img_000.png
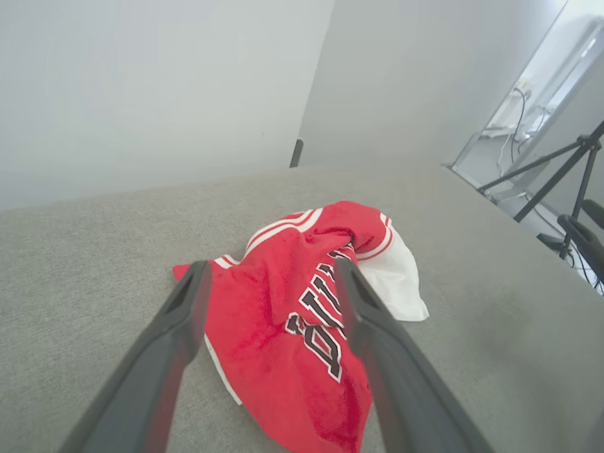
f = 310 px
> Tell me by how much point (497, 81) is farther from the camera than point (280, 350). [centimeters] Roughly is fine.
89
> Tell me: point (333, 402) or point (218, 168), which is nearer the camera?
point (333, 402)
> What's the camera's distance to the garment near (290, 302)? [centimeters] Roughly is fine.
23
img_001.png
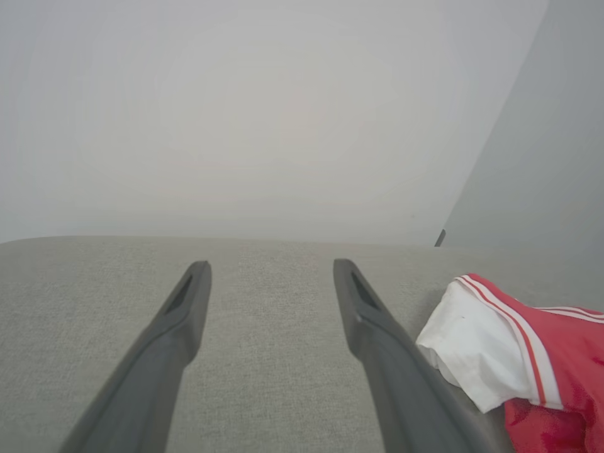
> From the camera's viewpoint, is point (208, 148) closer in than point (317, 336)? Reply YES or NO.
NO
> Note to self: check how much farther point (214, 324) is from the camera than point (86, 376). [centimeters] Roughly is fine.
6
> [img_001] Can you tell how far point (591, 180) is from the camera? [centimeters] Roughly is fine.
86
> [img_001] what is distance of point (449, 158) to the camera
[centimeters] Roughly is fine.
68
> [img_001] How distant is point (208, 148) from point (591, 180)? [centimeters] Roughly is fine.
100
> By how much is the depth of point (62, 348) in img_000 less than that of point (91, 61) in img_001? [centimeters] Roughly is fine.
19
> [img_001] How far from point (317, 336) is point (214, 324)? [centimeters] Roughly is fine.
10
